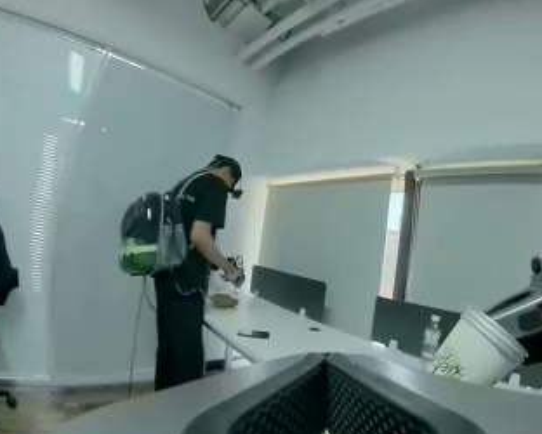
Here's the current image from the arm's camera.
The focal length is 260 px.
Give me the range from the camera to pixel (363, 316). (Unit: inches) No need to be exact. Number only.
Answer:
57
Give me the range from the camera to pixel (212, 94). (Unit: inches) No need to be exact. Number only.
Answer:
83
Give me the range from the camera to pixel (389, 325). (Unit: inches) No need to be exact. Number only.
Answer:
44
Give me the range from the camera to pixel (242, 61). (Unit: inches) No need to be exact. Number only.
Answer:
89
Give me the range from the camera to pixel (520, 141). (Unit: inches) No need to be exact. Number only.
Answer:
34
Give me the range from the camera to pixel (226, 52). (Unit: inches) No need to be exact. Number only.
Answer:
85
